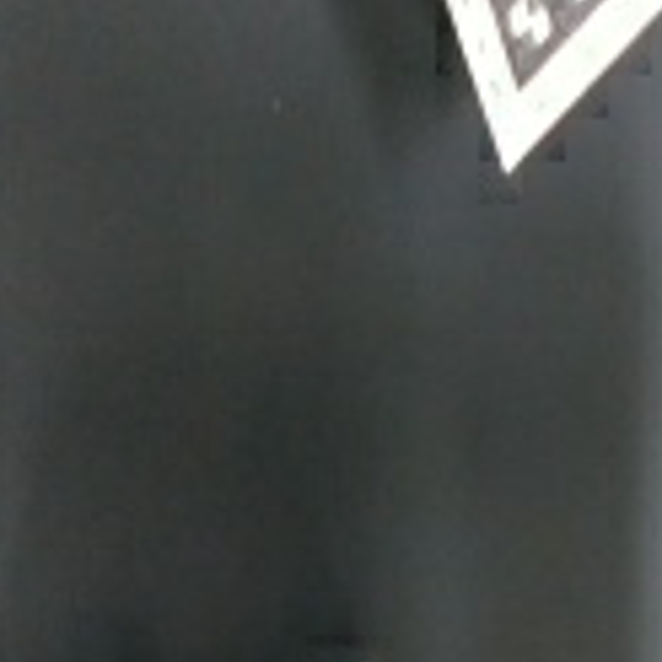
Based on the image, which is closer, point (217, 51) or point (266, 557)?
point (217, 51)

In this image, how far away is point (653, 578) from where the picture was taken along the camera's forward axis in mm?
190

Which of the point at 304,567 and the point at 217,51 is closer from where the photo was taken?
the point at 217,51

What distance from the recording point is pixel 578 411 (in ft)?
0.596

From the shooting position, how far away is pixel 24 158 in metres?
0.173

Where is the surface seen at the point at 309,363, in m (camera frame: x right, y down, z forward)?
(-0.005, 0.004, 0.181)

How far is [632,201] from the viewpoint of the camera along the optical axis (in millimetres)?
171

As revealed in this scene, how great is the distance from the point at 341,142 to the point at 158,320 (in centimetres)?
4.4

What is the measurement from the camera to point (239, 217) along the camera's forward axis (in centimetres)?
17.4

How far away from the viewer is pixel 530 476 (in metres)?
0.185

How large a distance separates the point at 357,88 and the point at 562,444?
0.063 m

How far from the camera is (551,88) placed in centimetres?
13.6

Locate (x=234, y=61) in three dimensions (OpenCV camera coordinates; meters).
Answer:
(-0.019, -0.029, 0.167)

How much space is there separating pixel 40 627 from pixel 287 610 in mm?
55

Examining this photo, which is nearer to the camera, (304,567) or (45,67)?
(45,67)

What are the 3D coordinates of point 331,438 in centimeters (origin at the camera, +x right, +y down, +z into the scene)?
(0.0, 1.3, 18.4)

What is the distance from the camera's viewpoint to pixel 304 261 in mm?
176

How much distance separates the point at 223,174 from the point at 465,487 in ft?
0.212

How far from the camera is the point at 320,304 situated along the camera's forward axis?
0.178m

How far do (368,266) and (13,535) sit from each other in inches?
3.31

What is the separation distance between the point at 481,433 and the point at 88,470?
85 mm
